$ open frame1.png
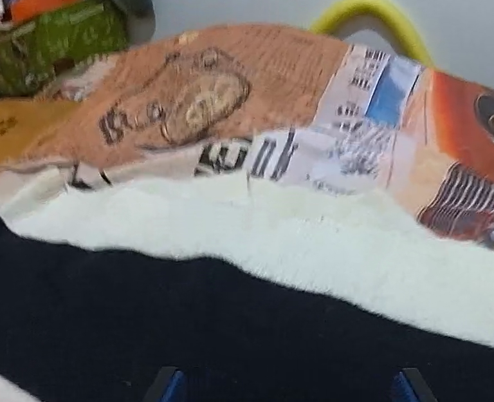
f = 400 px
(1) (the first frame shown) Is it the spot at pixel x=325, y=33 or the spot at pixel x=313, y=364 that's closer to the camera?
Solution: spot at pixel x=313, y=364
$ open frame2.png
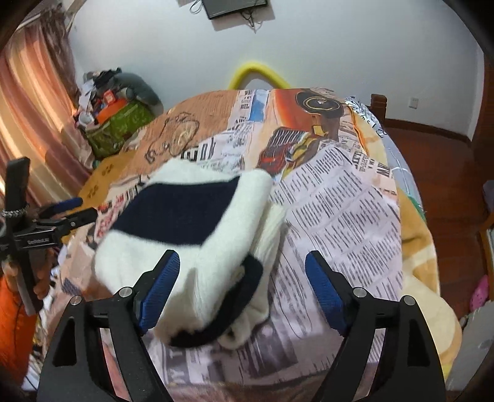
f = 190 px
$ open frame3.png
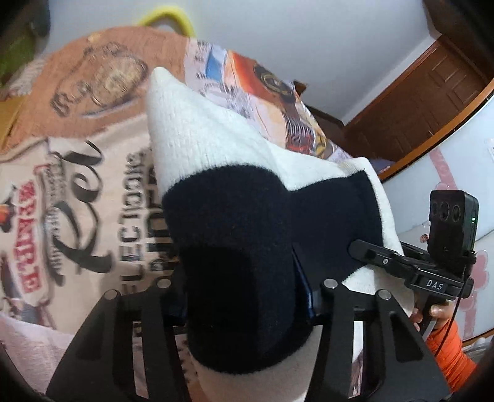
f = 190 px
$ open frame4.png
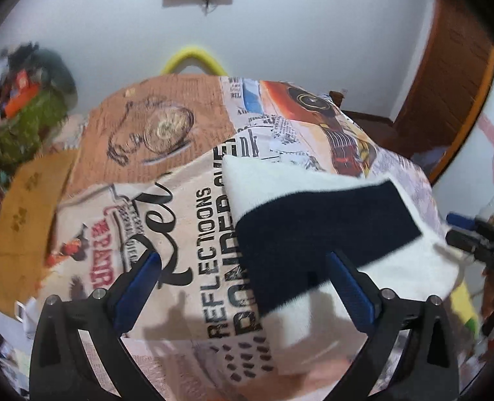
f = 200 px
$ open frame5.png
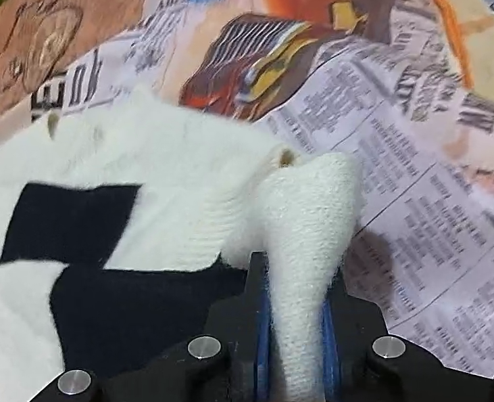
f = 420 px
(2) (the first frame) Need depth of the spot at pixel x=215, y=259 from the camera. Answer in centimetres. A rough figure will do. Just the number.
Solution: 21
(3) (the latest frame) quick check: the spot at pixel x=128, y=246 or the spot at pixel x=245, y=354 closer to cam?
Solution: spot at pixel x=245, y=354
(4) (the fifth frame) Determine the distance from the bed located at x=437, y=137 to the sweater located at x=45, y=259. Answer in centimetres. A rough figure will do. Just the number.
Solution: 21
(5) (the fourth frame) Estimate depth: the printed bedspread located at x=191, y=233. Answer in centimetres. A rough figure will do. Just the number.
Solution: 25
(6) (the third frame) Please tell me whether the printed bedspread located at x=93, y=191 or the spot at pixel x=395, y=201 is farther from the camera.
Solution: spot at pixel x=395, y=201
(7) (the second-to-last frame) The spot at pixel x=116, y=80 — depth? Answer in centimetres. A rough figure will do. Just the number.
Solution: 91
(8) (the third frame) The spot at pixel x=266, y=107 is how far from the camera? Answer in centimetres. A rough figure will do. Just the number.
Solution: 32
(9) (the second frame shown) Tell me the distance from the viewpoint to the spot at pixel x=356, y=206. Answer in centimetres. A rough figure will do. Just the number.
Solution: 19
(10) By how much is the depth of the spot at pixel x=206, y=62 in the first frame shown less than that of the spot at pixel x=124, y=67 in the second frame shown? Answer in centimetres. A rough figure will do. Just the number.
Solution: 53
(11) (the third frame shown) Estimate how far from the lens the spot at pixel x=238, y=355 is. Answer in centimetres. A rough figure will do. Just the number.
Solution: 7
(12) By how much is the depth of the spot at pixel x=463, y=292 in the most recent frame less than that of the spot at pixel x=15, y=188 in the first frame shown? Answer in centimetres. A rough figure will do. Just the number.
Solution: 30
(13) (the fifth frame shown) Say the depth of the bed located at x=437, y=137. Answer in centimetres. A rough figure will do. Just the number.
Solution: 17
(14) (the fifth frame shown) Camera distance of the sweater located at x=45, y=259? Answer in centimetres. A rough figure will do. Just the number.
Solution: 21
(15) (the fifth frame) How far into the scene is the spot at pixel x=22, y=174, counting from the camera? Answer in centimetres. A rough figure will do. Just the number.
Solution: 28
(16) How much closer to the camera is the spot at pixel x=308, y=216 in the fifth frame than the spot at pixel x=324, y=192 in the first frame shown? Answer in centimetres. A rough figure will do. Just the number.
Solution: 19
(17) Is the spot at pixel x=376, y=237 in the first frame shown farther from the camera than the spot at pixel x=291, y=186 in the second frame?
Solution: no
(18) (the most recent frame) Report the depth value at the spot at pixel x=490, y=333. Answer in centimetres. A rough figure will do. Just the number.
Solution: 14
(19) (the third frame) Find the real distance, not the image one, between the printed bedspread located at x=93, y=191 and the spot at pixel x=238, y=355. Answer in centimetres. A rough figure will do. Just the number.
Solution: 22
